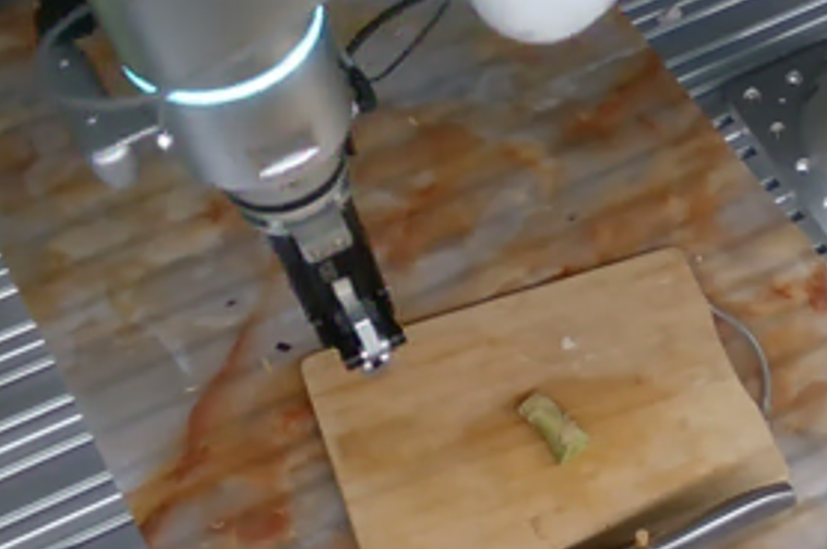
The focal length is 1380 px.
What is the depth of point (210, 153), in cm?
68.3
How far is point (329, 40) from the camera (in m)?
0.68
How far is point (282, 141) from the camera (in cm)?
68.2
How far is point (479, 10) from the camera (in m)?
0.60
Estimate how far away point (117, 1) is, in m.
0.60
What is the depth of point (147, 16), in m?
0.60
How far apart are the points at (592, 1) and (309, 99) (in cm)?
15.7
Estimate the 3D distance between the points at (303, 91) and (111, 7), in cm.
9.8
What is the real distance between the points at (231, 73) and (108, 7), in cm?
5.9
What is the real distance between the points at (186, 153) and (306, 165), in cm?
5.9
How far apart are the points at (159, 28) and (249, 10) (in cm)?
4.0
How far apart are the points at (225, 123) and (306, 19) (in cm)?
6.4
